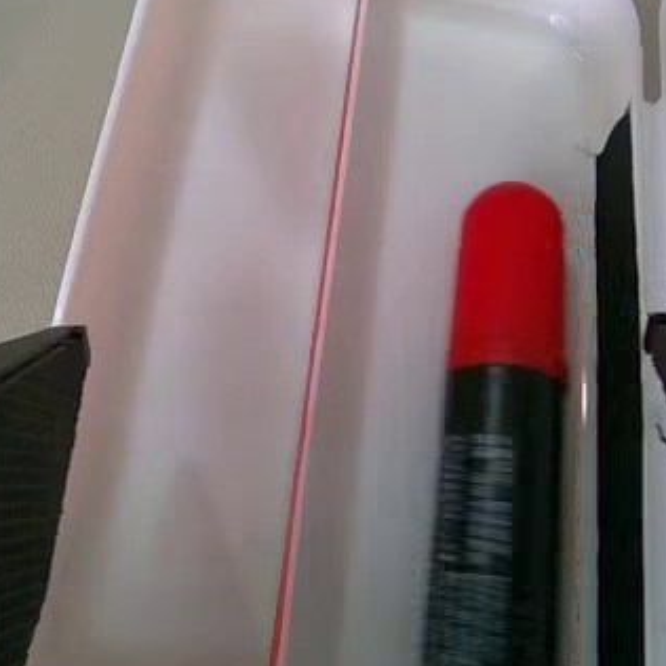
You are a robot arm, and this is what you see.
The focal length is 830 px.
If the red cap at (508,287) were pushed directly away from the centre of the photo, which way would it move in the image, right or left?
=> Right.
Would the left arm have the shorter reach to the red cap at (508,287), if arms stood at the photo's left and right edges?
=> No.
Should a planner that only sees the left half of the picture be able to grasp the red marker at (490,662)?
=> No.
